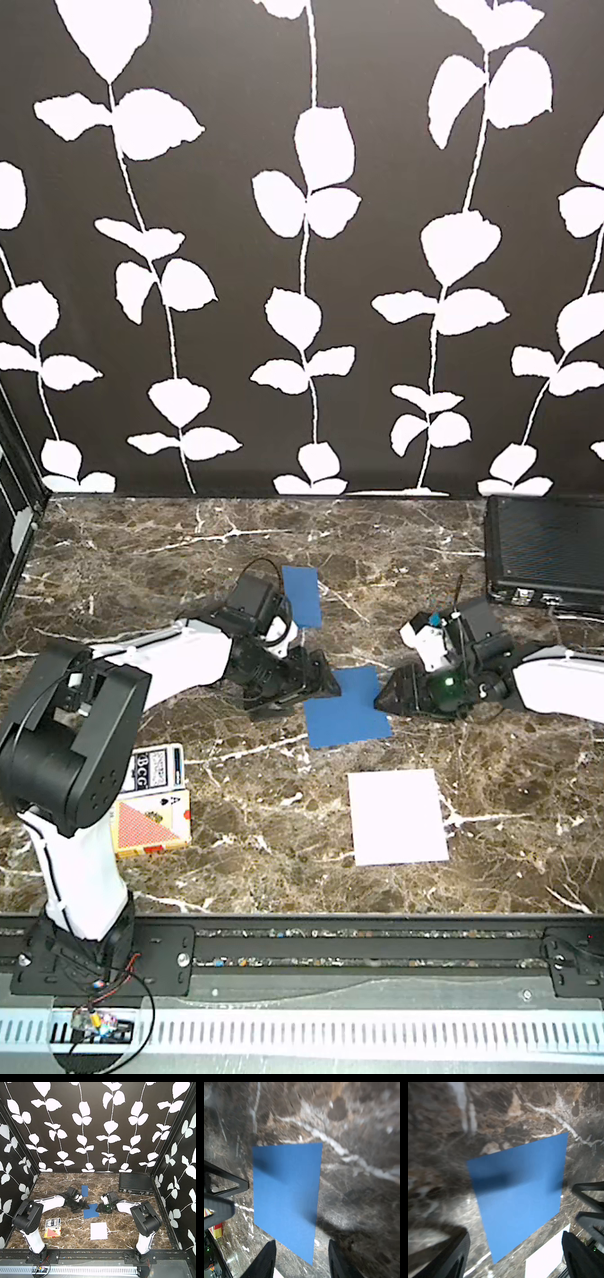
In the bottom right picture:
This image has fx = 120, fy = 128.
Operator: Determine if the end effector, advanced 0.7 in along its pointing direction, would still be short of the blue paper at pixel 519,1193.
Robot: yes
